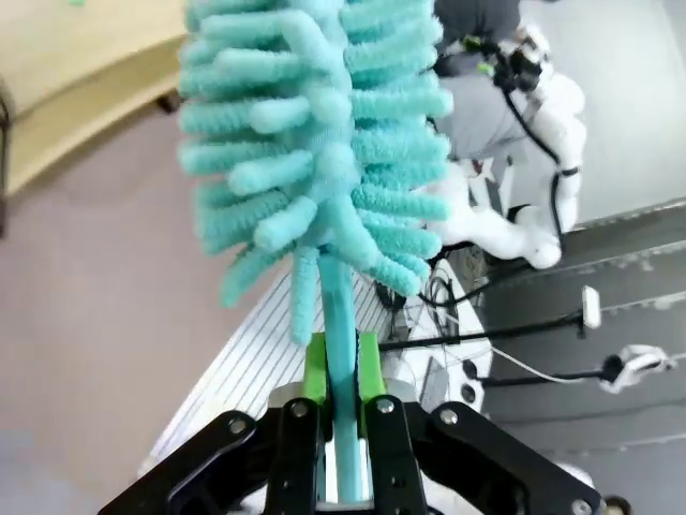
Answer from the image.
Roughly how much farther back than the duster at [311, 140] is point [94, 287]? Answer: roughly 41.7 cm
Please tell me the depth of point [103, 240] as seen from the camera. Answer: roughly 53.7 cm
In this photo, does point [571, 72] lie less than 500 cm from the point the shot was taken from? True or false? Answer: true
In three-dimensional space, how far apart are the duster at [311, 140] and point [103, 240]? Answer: roughly 57.7 cm
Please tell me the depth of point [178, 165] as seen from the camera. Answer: roughly 66.6 cm
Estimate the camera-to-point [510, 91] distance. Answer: roughly 73.0 cm
